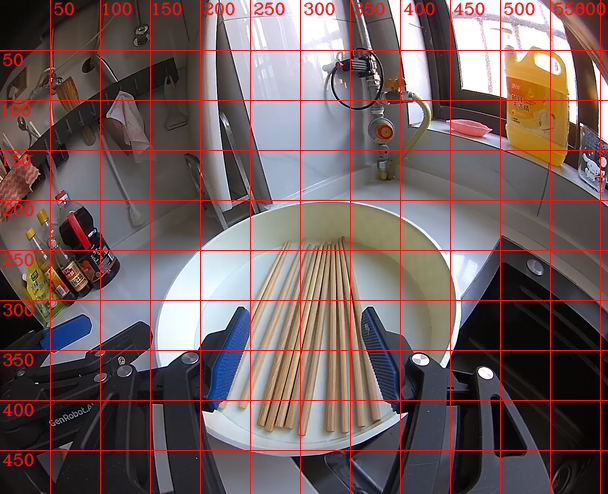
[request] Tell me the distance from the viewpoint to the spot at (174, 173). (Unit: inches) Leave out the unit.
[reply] 19.9
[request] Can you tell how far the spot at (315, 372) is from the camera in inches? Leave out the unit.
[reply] 7.4
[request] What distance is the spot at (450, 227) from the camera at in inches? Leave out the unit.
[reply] 13.6
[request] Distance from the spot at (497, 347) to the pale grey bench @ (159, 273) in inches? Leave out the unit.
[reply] 24.1
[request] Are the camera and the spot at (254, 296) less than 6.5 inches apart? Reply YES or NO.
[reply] NO.
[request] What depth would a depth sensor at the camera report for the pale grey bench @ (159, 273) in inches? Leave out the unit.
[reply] 15.8
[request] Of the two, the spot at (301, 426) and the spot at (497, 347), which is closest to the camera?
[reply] spot at (301, 426)
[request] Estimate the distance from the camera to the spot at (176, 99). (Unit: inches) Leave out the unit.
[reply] 15.6
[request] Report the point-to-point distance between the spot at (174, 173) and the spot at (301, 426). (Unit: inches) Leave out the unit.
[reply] 23.7
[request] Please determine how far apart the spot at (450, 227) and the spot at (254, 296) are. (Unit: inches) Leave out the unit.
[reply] 13.2
